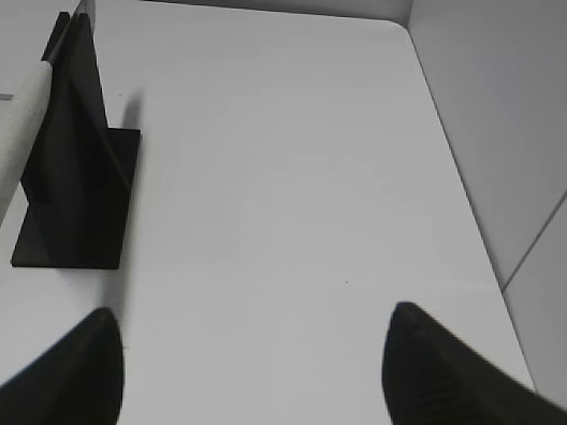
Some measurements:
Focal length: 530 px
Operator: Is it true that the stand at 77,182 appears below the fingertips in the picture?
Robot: No.
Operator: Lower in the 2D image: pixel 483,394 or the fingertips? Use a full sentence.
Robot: In the 2D image, pixel 483,394 appears lower than the fingertips.
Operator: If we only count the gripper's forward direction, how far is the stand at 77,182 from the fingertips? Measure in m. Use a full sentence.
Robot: For the fingertips to be even with the stand at 77,182, the arm must advance 0.276 m.
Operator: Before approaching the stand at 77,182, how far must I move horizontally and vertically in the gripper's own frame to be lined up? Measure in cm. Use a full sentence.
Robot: The sideways and vertical offset from the gripper's axis to the stand at 77,182 is 12.7 cm left and 5.1 cm down.
